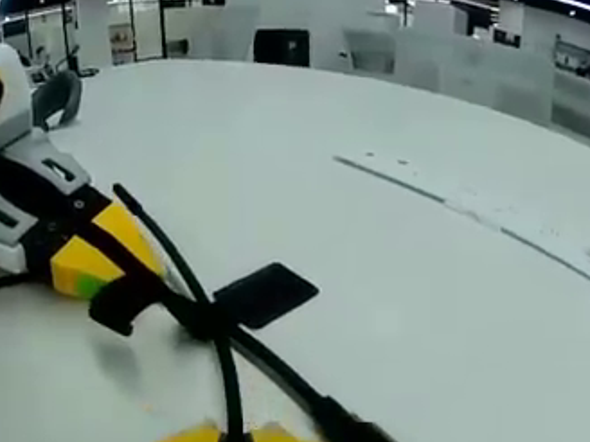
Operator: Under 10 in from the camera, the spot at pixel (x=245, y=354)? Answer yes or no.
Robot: yes
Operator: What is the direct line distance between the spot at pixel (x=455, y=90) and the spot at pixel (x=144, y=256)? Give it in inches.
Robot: about 39.0 in
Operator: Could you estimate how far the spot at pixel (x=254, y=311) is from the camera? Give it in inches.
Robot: about 6.9 in
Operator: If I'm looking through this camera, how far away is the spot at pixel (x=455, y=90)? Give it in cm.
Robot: about 93.1 cm
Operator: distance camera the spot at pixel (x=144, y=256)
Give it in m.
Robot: about 0.180 m
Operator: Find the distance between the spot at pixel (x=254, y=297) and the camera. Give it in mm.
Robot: about 184 mm
